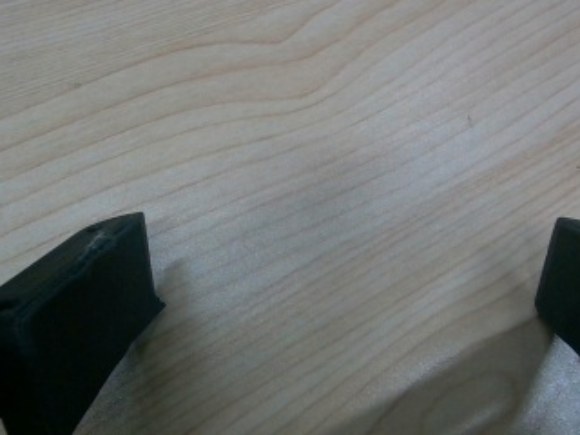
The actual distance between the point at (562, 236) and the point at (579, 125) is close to 6 cm.
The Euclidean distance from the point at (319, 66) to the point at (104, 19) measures 8 cm.
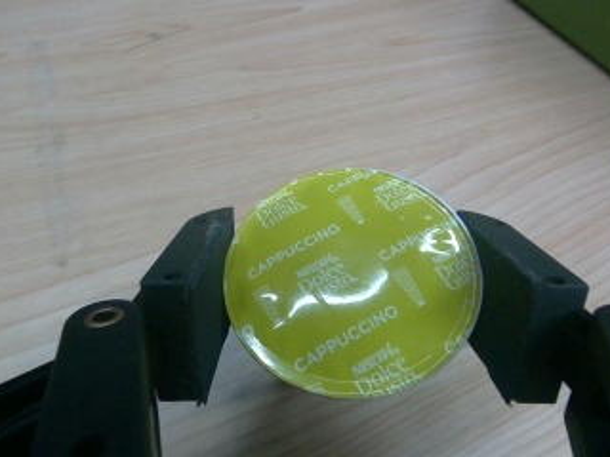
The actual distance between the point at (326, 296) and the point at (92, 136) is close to 16 cm.
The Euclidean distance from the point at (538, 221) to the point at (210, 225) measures 15 cm.
